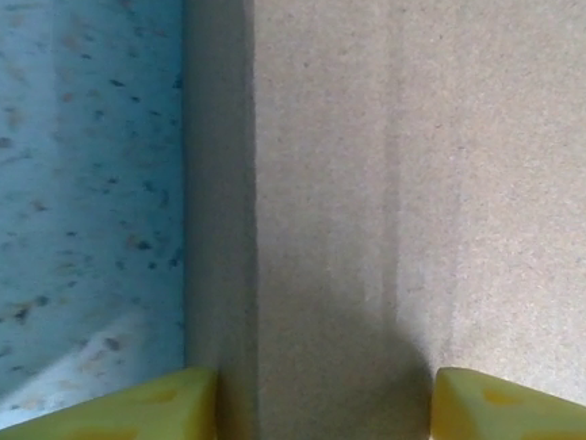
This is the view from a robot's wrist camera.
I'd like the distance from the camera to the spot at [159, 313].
118 millimeters
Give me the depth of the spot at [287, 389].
74 millimeters
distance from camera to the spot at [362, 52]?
76 millimeters
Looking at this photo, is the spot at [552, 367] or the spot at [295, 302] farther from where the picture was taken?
the spot at [552, 367]
